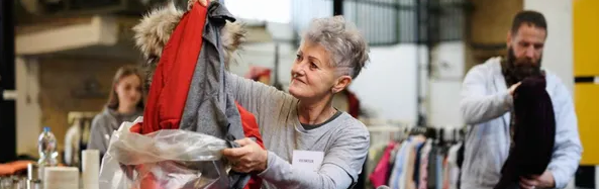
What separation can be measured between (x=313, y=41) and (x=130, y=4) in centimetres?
449

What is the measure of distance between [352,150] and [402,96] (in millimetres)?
7545

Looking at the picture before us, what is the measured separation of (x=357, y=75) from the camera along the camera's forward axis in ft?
6.60

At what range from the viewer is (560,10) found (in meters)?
3.72

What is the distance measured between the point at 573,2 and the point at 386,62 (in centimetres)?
567

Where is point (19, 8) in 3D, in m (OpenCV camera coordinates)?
(-2.41, -0.74, 6.76)

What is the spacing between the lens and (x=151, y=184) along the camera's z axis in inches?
64.8

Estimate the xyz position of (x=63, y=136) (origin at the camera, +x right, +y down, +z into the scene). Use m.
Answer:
(-1.91, 0.34, 6.35)

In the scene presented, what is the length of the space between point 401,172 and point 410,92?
4.40 meters

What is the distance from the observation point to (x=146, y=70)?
1.96m

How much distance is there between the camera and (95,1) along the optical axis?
6489 mm

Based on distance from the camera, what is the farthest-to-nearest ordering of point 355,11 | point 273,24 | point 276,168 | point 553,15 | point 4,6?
point 355,11 → point 273,24 → point 4,6 → point 553,15 → point 276,168

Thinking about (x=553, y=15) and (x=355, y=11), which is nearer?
(x=553, y=15)

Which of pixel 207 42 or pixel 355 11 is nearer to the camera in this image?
pixel 207 42

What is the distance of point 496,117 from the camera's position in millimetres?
2957

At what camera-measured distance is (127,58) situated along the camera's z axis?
6.93 meters

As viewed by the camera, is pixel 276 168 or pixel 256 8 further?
pixel 256 8

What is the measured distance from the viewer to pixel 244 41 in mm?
1929

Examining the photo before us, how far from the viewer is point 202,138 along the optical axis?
1.61 metres

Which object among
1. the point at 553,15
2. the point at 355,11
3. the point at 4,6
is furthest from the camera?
the point at 355,11

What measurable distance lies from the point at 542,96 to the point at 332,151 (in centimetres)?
125

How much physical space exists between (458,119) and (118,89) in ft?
18.1

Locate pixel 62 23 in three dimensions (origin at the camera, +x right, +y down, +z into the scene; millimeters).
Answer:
(-2072, -617, 6851)
